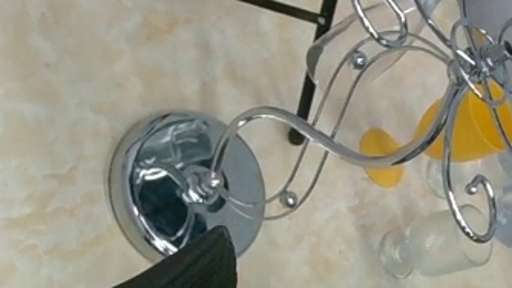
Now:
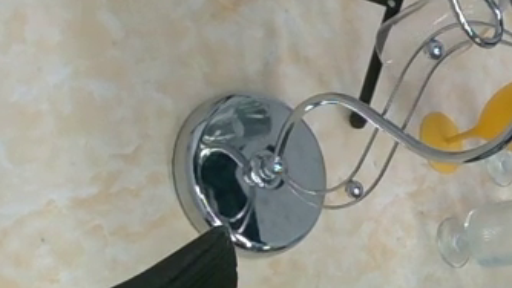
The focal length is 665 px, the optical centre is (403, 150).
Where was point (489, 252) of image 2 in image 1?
[432, 261]
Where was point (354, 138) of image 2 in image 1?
[293, 154]
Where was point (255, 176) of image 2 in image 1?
[192, 193]
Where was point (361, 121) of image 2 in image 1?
[299, 138]
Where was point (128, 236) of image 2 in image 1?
[63, 255]
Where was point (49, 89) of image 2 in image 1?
out of view
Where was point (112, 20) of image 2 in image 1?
[44, 43]
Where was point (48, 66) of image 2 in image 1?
out of view
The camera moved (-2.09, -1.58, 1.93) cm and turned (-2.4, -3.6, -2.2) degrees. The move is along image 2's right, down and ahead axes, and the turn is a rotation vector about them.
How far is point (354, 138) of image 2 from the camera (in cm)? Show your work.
In image 1: (293, 154)
Lens distortion: small
With the camera's turn undone = (293, 154) rotated by (2.4, 3.6, 2.2) degrees = (336, 123)
Shift in x = 336 - 354 = -18 px
Pixels from centre = 336 - 403 = -67 px
Depth = (focal length * move right - pixels from centre * move ahead) / shift = (665 * (-2.09) - (-67) * 1.93) / (-18) = (-1389.85 - (-129.31)) / (-18) = -1260.54 / (-18) = 70.0 cm
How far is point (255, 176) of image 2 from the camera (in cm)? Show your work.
In image 1: (192, 193)
Lens distortion: small
With the camera's turn undone = (192, 193) rotated by (2.4, 3.6, 2.2) degrees = (237, 157)
Shift in y = 157 - 176 = -19 px
Pixels from centre = 157 - 150 = 7 px
Depth = (focal length * move down - pixels from centre * move ahead) / shift = (665 * (-1.58) - 7 * 1.93) / (-19) = (-1050.7 - 13.51) / (-19) = -1064.21 / (-19) = 56.0 cm
